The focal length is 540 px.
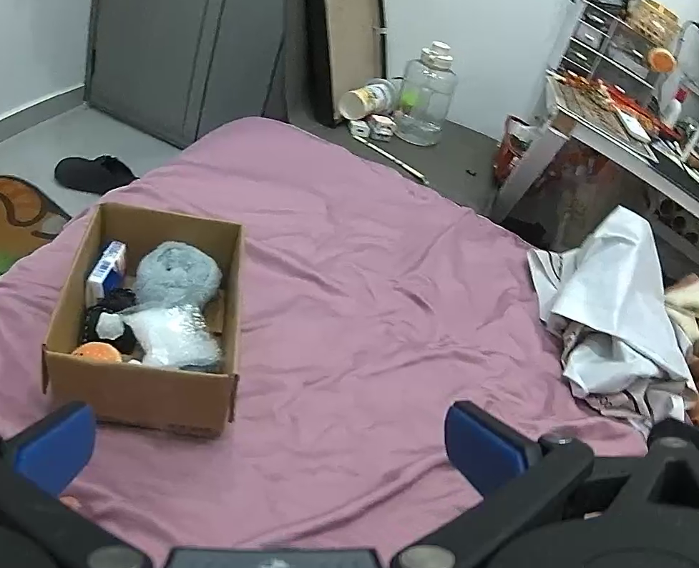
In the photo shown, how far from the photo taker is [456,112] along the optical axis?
4.305 feet

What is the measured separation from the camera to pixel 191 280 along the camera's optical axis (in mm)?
491

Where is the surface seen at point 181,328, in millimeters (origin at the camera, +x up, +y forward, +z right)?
(-41, 461, -150)

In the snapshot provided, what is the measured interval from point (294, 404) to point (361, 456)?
0.272 feet

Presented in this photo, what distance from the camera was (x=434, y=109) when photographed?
1.112m

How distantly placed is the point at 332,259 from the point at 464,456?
57.2 centimetres

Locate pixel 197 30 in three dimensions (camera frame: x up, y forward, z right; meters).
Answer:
(0.762, 1.419, -0.435)

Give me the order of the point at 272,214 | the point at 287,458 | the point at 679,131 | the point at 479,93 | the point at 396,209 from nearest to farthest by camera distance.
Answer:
1. the point at 287,458
2. the point at 272,214
3. the point at 396,209
4. the point at 679,131
5. the point at 479,93

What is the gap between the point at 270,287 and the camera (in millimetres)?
619

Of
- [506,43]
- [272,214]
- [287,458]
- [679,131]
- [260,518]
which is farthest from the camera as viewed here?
[506,43]

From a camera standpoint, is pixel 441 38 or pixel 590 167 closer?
pixel 590 167

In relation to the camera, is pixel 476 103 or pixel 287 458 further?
pixel 476 103

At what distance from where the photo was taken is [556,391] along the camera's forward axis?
0.632 metres

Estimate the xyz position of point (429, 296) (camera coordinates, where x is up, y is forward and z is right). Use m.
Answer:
(-0.016, 0.694, 0.105)

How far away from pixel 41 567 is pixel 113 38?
6.087 feet

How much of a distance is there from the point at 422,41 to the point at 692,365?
97.5 cm

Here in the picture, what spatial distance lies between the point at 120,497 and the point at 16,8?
1481mm

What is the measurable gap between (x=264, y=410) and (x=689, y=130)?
110.4 cm

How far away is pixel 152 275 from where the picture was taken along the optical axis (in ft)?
1.581

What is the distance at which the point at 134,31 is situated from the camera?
148.8 centimetres

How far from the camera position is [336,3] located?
1.037 metres

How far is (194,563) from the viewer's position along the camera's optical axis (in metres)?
0.057

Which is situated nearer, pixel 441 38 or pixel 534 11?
pixel 534 11
